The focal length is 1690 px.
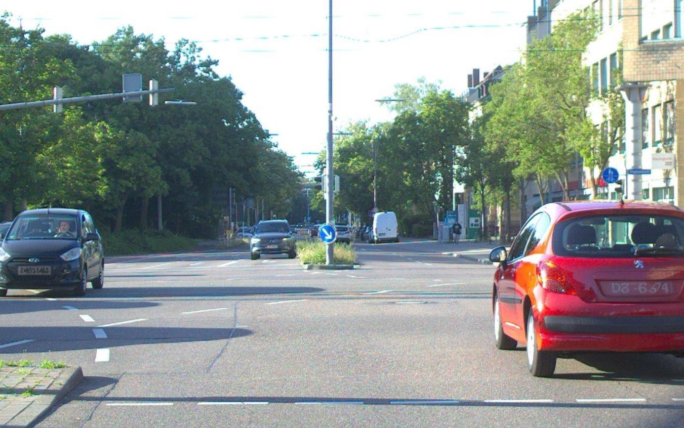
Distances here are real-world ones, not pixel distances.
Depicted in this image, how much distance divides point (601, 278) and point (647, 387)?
1.09m

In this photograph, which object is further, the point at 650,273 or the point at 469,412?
the point at 650,273

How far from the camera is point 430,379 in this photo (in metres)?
14.2

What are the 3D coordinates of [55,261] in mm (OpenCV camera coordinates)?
(-5057, 824, 29856)

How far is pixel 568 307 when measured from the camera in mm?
13164

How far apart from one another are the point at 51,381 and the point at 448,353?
443 cm

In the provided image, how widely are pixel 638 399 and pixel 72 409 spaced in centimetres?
425

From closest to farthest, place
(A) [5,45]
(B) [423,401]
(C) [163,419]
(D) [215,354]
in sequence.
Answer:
(C) [163,419], (B) [423,401], (D) [215,354], (A) [5,45]

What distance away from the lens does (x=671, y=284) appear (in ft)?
42.8

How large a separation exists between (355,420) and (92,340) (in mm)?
7755

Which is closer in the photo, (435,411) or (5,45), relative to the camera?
(435,411)

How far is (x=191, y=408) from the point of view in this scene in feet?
40.5

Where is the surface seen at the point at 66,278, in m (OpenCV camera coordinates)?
(-4.86, 1.12, 29.89)

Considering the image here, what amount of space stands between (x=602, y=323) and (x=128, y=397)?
12.3ft

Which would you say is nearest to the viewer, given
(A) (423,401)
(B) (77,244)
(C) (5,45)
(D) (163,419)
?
(D) (163,419)

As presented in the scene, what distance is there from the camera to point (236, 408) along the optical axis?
12.4 meters

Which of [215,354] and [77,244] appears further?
[77,244]

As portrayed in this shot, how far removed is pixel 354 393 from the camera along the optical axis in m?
13.3

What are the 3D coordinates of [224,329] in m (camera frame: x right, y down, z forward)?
(-1.40, 1.37, 20.19)

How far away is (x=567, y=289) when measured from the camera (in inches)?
524

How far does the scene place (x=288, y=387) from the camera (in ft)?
45.0

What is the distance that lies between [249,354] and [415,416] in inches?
203

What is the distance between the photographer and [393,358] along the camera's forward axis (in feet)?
53.1
